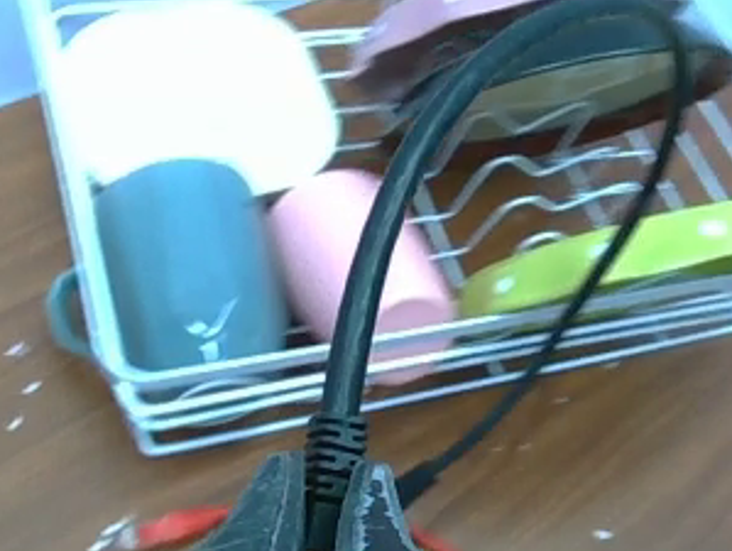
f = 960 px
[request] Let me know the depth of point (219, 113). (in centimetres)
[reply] 53.6 cm.
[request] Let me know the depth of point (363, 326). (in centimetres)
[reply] 15.8 cm.
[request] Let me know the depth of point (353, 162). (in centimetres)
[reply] 59.3 cm.
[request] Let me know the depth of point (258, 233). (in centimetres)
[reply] 46.3 cm.
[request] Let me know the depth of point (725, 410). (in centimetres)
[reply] 56.3 cm.
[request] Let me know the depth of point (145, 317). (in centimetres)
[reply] 42.7 cm.
